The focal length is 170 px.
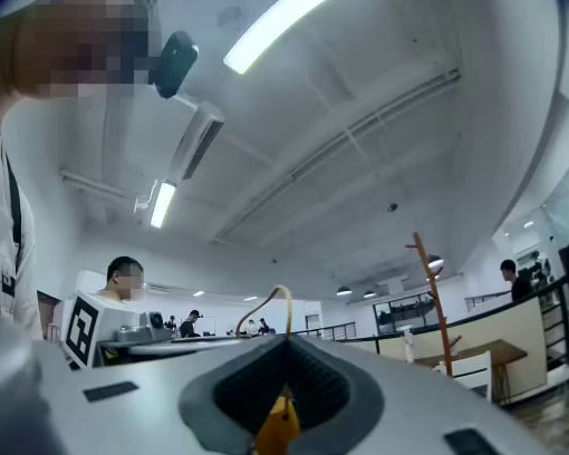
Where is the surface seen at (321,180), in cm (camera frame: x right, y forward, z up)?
(68.8, 308.3, 89.2)

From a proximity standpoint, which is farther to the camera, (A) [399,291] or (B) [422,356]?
(A) [399,291]

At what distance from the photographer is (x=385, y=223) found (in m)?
4.275

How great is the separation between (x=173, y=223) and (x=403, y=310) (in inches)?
308.37

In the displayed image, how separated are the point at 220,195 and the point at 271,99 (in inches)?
76.16

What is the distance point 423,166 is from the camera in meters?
2.693

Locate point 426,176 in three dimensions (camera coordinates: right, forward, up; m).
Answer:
(2.967, 2.897, 1.164)

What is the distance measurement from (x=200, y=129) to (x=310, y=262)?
534.6 centimetres

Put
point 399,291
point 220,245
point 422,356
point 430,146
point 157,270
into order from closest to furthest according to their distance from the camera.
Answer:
point 422,356 → point 430,146 → point 157,270 → point 220,245 → point 399,291

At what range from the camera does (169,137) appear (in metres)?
1.372

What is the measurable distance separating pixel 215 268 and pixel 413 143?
5.015 metres

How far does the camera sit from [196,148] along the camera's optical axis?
1535 millimetres

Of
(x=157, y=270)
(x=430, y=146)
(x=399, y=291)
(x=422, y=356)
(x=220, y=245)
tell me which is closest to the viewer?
(x=422, y=356)

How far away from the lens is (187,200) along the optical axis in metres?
3.133

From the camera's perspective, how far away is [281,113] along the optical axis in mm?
1996

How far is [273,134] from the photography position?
7.362 ft

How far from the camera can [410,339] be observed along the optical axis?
1.164 m

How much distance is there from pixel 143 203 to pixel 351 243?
517.8 centimetres

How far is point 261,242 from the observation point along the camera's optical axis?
474.6 cm

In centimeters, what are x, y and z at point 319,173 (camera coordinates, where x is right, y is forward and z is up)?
(61.6, 293.8, 97.1)

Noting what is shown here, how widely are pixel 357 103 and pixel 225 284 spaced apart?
4546 mm

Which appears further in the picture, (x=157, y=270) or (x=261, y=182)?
(x=157, y=270)

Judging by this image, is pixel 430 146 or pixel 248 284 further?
pixel 248 284
